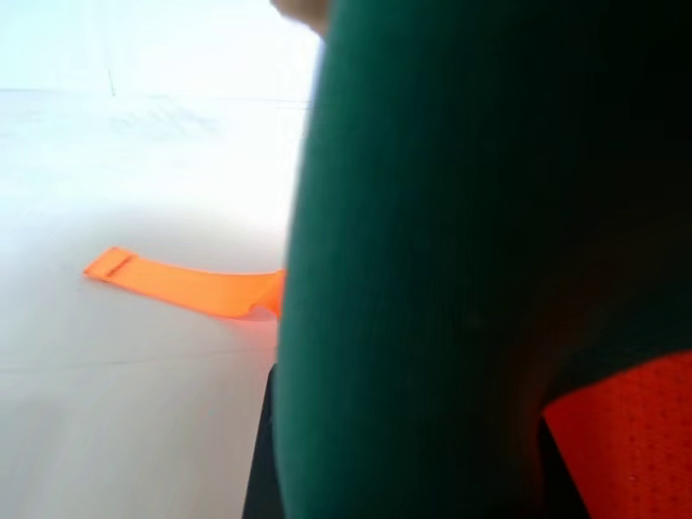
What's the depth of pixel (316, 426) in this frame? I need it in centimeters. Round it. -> 6
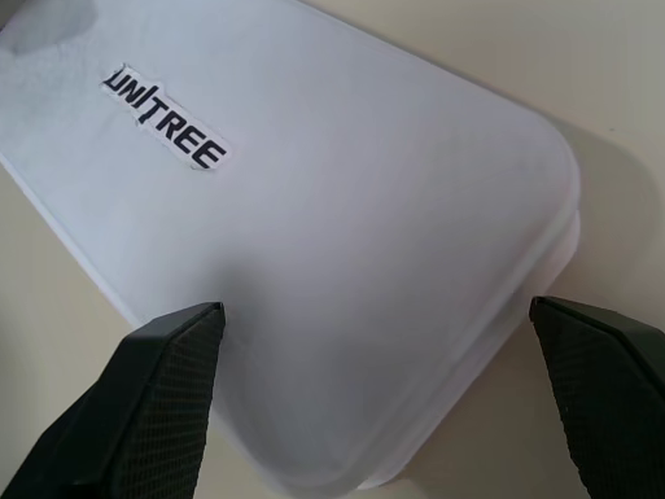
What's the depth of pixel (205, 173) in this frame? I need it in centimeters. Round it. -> 12
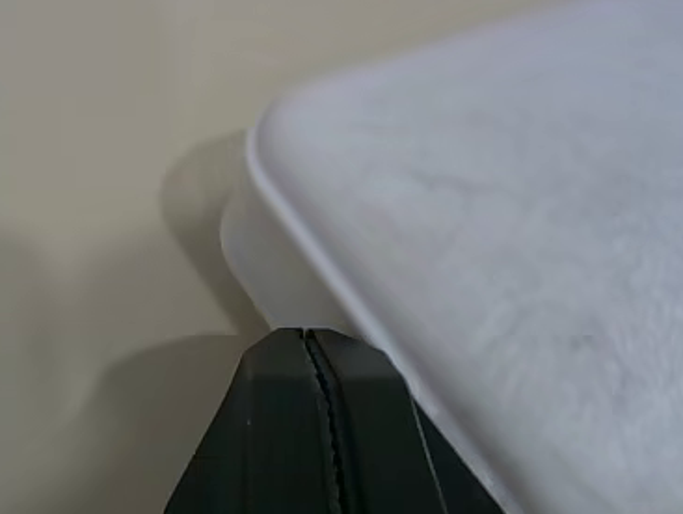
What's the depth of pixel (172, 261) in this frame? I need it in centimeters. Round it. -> 12
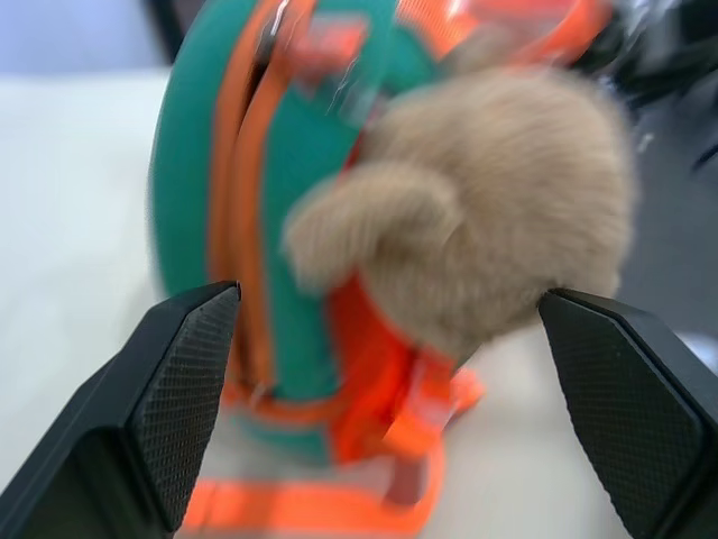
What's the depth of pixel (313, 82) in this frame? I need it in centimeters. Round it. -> 12
